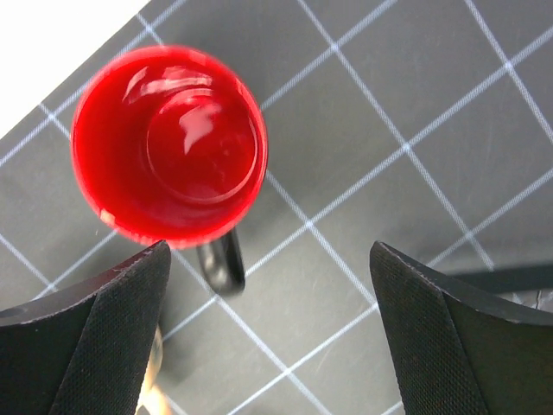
Prompt: Distance of the surface at <488, 28> from the lens in cm?
Response: The surface at <488, 28> lies at roughly 28.1 cm from the camera.

Prompt: How far does the surface at <422, 103> lie from the point of view of this shot in cm?
Response: Seen from the camera, the surface at <422, 103> lies at a depth of 28.9 cm.

Prompt: is the surface at <24, 309> behind the surface at <184, 122> depth-wise
Response: No.

Prompt: What distance is there between the surface at <488, 28> and the surface at <203, 98> in cm?
Response: The distance from the surface at <488, 28> to the surface at <203, 98> is 24.4 cm.

Prompt: Which one's further back, the surface at <215, 313> or the surface at <203, 98>?
Response: Of the surface at <215, 313> and the surface at <203, 98>, the one farther from the camera is the surface at <215, 313>.

Prompt: Compute the depth of the surface at <191, 153> in camera coordinates. (in cm)
Response: In this image, the depth of the surface at <191, 153> is roughly 28.1 cm.

Prompt: What's the distance between the surface at <24, 309> and the surface at <184, 122> in cm?
Response: The real-world distance between the surface at <24, 309> and the surface at <184, 122> is approximately 21.8 cm.

